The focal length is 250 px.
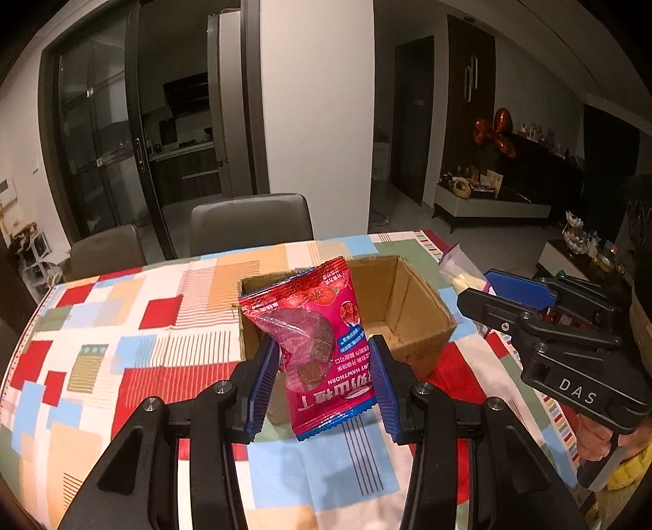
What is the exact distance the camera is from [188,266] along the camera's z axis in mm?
608

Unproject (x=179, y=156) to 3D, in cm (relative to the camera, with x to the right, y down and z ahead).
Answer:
(-187.5, -158.0, 262.3)

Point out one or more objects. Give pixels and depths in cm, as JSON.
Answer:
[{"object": "patterned tablecloth", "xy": [171, 347], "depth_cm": 40.5}]

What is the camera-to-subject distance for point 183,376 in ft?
1.176

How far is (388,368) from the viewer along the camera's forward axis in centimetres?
8.7

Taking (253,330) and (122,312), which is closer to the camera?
(253,330)

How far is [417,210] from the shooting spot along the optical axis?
2.658 meters

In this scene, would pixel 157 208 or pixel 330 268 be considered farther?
pixel 157 208

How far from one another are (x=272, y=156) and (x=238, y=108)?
1.207ft

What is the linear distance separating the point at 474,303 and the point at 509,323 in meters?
0.029

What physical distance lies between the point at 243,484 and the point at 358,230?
60.41 inches

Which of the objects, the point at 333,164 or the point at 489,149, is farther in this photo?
the point at 489,149

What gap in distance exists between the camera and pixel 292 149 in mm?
1209

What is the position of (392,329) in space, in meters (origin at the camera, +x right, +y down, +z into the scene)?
(0.122, 0.092, 0.426)

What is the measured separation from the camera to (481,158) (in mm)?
2105

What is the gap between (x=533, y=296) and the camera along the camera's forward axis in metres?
0.128

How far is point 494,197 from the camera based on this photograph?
82.66 inches

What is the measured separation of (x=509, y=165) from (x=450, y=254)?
315.7 cm
